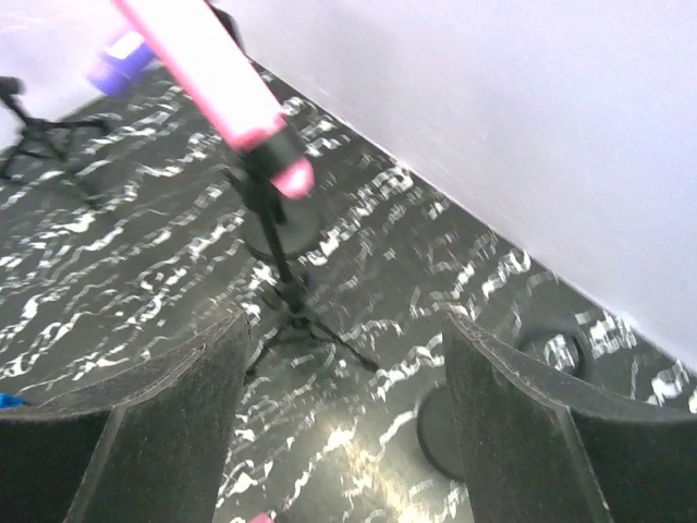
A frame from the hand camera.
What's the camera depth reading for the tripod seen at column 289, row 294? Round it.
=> From the viewpoint of this photo, the tripod seen at column 289, row 294 is 39 cm away.
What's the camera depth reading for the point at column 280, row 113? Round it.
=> From the viewpoint of this photo, the point at column 280, row 113 is 21 cm away.
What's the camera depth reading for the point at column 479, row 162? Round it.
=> From the viewpoint of this photo, the point at column 479, row 162 is 55 cm away.
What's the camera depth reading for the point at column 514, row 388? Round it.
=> From the viewpoint of this photo, the point at column 514, row 388 is 8 cm away.
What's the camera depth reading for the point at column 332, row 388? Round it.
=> From the viewpoint of this photo, the point at column 332, row 388 is 50 cm away.
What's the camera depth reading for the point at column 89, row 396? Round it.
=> From the viewpoint of this photo, the point at column 89, row 396 is 8 cm away.
